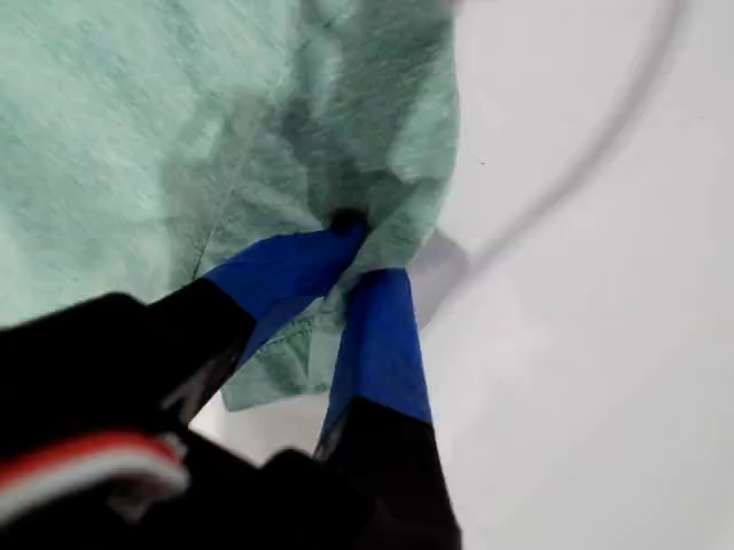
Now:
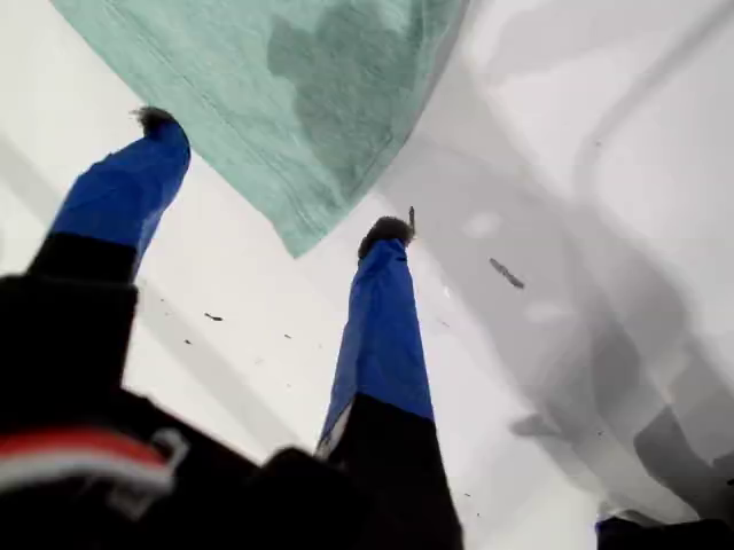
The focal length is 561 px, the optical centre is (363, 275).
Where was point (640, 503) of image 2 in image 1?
out of view
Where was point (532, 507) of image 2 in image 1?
out of view
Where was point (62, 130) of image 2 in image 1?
out of view
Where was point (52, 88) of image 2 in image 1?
out of view
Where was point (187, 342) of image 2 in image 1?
out of view
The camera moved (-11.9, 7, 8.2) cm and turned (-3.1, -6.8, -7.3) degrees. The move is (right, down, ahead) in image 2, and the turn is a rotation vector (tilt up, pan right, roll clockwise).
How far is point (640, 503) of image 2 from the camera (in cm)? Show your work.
Same point in image 1: out of view, so can't triangulate
Estimated depth ≈ 22.2 cm
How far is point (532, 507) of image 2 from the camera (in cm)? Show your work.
Same point in image 1: out of view, so can't triangulate
Estimated depth ≈ 24.8 cm
